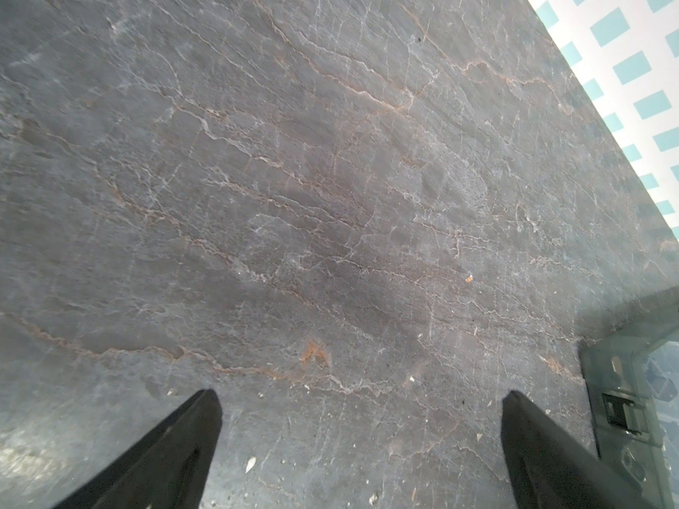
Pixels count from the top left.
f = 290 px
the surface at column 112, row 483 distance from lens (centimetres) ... 6.6
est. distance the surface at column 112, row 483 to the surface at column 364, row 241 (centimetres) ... 15.5
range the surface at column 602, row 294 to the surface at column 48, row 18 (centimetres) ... 49.9
